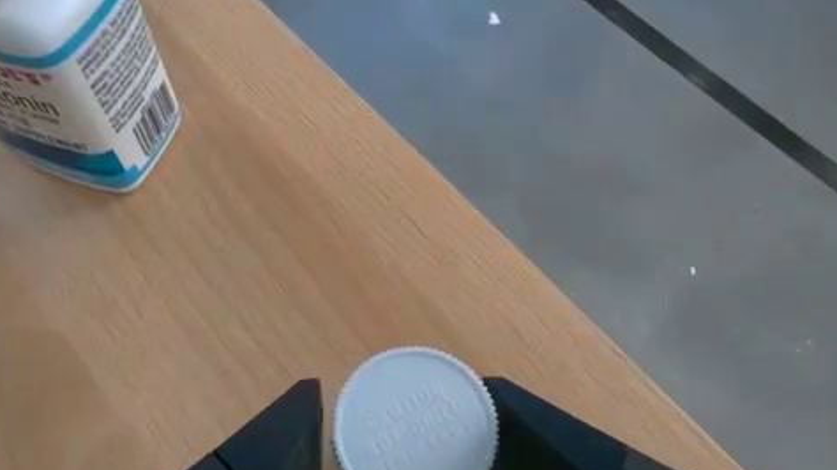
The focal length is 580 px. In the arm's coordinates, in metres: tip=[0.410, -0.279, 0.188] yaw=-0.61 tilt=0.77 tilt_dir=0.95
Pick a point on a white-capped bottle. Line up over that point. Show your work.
White-capped bottle: pixel (417, 432)
Where the gripper would land: (412, 402)
Error right in the picture ≈ -0.003 m
Error up in the picture ≈ -0.010 m
Picture right, in the arm's axes = (cos(yaw), sin(yaw)) = (cos(-0.61), sin(-0.61)) = (0.820, -0.573)
Picture up, in the arm's axes = (-sin(yaw), cos(yaw)) = (0.573, 0.820)
Move = error right × picture right + error up × picture up = -0.003 × (0.820, -0.573) + (-0.010) × (0.573, 0.820) = (-0.008, -0.006) m
Goal = tip + move = (0.410, -0.279) + (-0.008, -0.006) = (0.402, -0.285) m
Distance to move = √((-0.008)² + (-0.006)²) = 0.010 m
Lined up already (within 0.02 m)? 0.010 < 0.02, so yes
